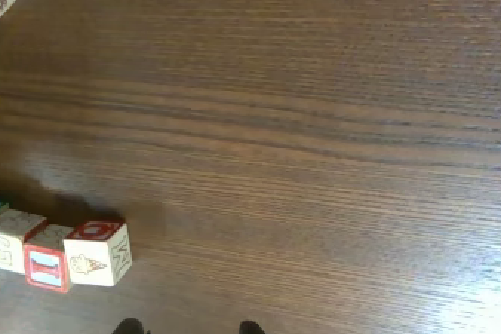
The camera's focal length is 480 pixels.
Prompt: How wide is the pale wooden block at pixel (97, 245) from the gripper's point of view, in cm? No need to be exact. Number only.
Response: 4

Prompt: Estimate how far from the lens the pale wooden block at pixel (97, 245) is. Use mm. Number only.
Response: 283

